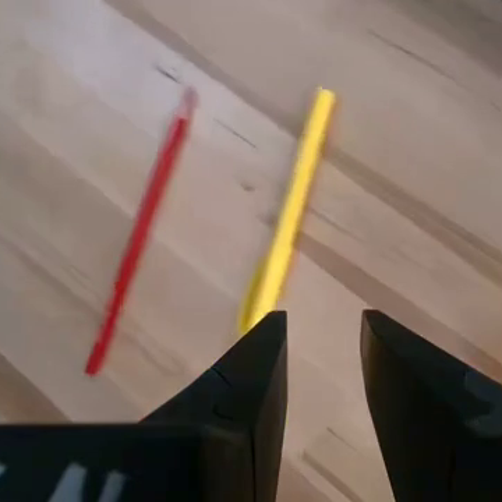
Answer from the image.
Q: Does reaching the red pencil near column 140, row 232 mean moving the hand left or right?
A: left
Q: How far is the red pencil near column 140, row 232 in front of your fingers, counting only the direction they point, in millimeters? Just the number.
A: 144
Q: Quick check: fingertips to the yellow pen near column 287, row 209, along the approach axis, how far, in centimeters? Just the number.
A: 12.0
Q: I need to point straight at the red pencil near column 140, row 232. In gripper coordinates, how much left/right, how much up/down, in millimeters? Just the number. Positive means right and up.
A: (-92, -23)
